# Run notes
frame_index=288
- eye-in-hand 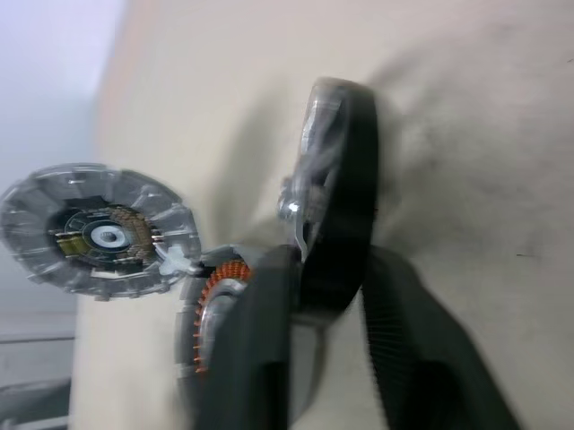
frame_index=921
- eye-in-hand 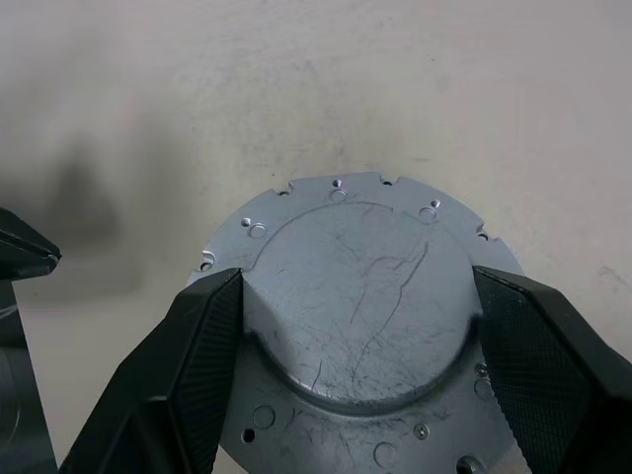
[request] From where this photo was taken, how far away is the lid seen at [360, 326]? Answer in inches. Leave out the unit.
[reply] 3.5
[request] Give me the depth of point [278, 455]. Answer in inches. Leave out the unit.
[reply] 3.1
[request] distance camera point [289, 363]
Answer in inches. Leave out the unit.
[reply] 3.4
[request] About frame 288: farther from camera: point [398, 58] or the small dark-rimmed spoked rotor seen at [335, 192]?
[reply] point [398, 58]
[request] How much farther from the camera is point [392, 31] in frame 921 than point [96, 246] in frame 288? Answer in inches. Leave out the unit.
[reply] 1.6
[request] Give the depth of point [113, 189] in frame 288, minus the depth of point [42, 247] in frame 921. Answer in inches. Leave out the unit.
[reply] 1.5
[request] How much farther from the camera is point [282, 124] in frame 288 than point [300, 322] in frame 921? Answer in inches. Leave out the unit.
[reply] 4.0
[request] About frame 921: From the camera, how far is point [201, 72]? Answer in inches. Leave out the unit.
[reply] 8.6
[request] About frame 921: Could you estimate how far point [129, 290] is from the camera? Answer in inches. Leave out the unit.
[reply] 5.8
